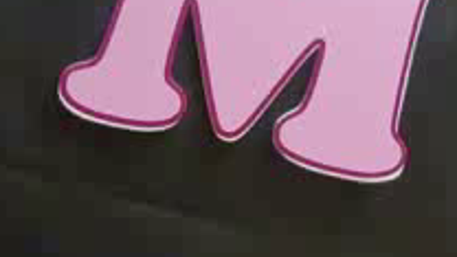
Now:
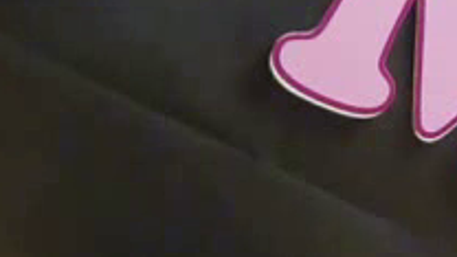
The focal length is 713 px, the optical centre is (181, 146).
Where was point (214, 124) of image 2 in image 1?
[23, 160]
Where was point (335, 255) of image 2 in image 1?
out of view
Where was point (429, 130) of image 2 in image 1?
[229, 130]
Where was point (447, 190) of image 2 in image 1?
[263, 183]
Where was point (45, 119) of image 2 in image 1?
out of view
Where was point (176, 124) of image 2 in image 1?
out of view
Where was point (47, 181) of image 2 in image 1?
out of view
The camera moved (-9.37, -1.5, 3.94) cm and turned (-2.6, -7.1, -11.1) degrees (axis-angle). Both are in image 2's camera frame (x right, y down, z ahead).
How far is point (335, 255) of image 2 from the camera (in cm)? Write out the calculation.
Match in image 1: out of view, so can't triangulate
Estimated depth ≈ 65.4 cm
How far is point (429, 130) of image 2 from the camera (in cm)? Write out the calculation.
Match in image 1: (229, 130)
Lens distortion: too large to triangulate
Estimated depth ≈ 63.7 cm
